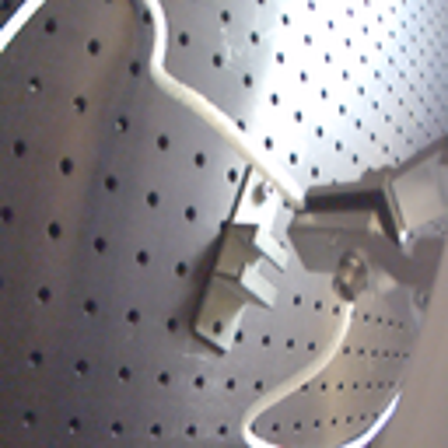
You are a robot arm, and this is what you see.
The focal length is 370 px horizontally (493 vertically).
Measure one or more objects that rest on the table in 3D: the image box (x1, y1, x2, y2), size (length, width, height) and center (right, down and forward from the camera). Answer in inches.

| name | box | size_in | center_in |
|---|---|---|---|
| metal bracket | [196, 172, 287, 350] | [3.3, 1.2, 1.1] | [0.6, 0.7, 8.6] |

